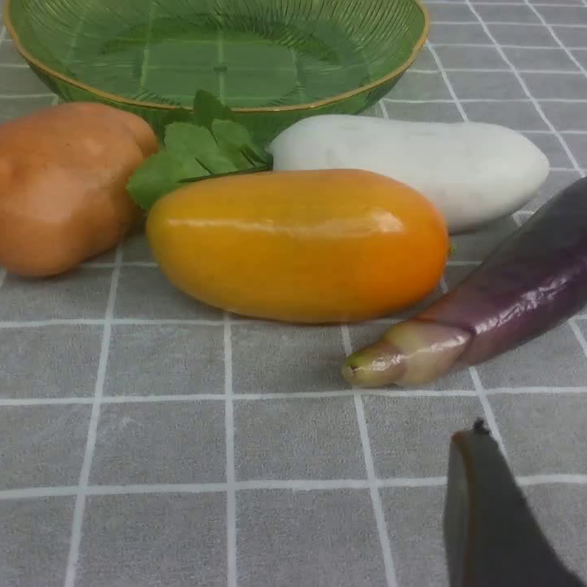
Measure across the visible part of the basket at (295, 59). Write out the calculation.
True span ≈ 19.2 cm
Edge pixels: (33, 70), (405, 70)
Apparent span = 405 - 33 = 372 px
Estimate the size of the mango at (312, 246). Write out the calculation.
True span ≈ 11.3 cm
Edge pixels: (151, 251), (449, 242)
Apparent span = √((449 - 151)² + (251 - 242)²) = 298 px
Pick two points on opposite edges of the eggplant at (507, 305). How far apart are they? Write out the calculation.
True span ≈ 3.5 cm
Edge pixels: (477, 266), (533, 339)
Apparent span = √((533 - 477)² + (339 - 266)²) = 92 px
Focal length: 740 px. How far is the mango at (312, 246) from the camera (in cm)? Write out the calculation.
Distance from the camera = focal length · true span / apparent span = 740 · 11.3 / 298 = 28.1 cm
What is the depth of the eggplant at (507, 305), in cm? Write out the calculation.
Distance from the camera = focal length · true span / apparent span = 740 · 3.5 / 92 = 28.2 cm
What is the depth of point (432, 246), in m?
0.278
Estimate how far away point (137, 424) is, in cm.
26.4
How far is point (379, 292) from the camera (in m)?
0.278
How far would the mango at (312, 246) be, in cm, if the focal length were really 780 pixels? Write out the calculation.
Distance from the camera = focal length · true span / apparent span = 780 · 11.3 / 298 = 29.6 cm
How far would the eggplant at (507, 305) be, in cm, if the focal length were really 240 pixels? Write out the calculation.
Distance from the camera = focal length · true span / apparent span = 240 · 3.5 / 92 = 9.1 cm
